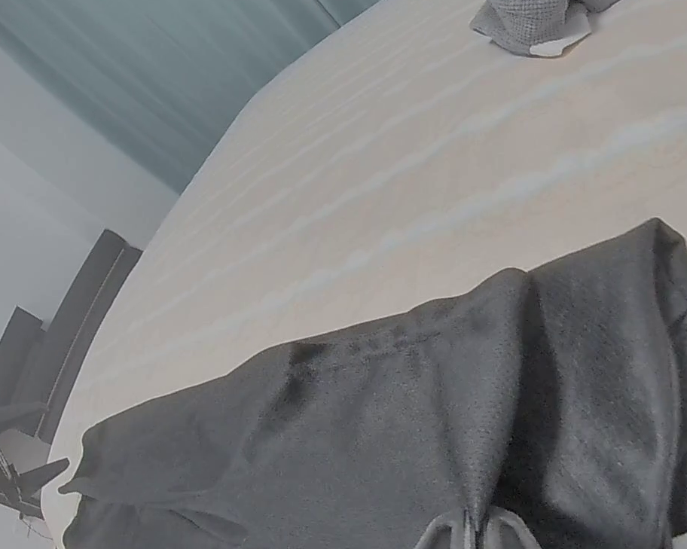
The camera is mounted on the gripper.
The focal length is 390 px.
Of the pair the point at (334, 515) and the point at (572, 329), the one farther out is the point at (334, 515).
The segment joining the point at (523, 165) and the point at (264, 529) has a length of 21.0 centimetres.
The estimated distance from the point at (334, 515) to the point at (572, 329) is 10.6 centimetres.
The point at (405, 114) appears at a camera distance of 32.6 centimetres.
